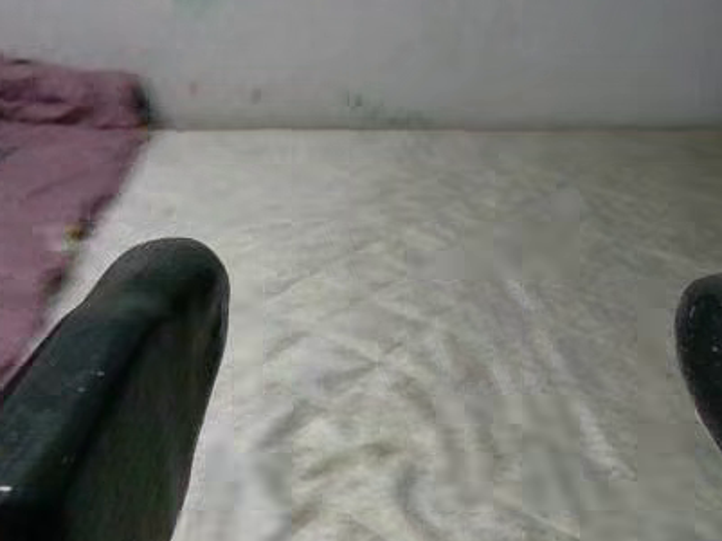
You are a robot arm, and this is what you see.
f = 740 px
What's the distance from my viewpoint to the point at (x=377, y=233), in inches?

42.6 inches

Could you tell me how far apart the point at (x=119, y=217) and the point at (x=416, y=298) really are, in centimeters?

48.1 centimeters

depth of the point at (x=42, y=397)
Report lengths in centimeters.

6.6 centimeters

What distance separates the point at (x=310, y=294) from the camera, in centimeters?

92.5 centimeters

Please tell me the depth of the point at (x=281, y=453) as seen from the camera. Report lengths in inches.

27.0 inches

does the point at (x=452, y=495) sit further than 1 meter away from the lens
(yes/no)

No

